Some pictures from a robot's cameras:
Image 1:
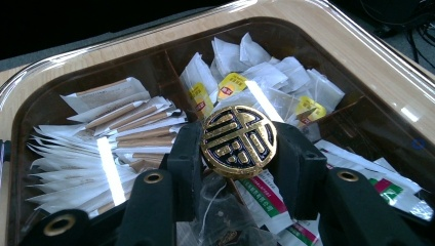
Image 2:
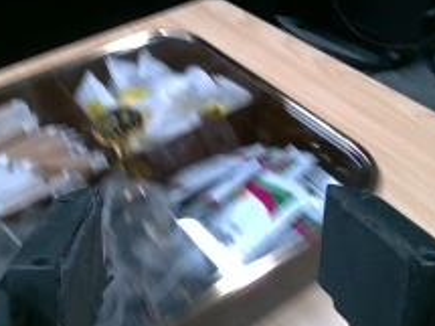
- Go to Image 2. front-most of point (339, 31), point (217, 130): point (217, 130)
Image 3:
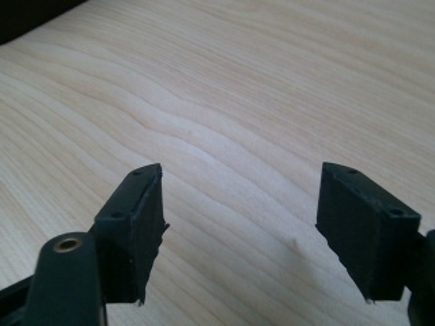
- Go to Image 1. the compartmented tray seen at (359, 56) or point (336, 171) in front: point (336, 171)
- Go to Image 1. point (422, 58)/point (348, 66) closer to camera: point (348, 66)
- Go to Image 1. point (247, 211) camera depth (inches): 5.1
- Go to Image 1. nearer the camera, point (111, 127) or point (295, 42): point (111, 127)
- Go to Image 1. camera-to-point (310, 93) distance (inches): 7.8
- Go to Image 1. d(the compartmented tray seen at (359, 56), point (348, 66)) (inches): 1.0
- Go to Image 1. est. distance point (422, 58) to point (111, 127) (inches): 64.4
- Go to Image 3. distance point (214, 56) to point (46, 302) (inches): 6.7
